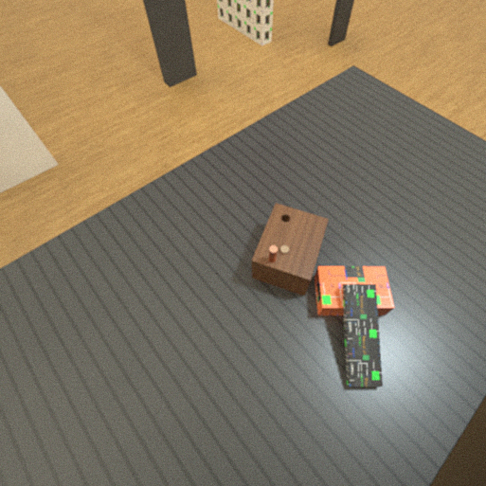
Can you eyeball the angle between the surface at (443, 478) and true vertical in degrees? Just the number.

0

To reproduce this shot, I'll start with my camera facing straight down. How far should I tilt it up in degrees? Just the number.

29

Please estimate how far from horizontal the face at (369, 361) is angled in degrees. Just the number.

21

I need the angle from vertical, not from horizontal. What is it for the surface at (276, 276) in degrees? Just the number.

0

